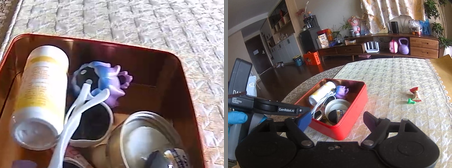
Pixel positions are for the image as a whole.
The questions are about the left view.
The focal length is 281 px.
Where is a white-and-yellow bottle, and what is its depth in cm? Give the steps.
Pixel: (40, 93)
Opposite edges: (16, 93), (65, 102)
Size in pixels = sqrt((65 - 16)^2 + (102 - 93)^2) = 50 px
Physical size: about 4.2 cm
Depth = focal length * physical size / size in pixels = 281 * 4.2 / 50 = 23.6 cm
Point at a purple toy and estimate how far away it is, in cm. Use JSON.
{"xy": [104, 80], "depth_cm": 26.2}
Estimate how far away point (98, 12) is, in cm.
45.2
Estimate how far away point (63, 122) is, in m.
0.227
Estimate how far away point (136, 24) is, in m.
0.436
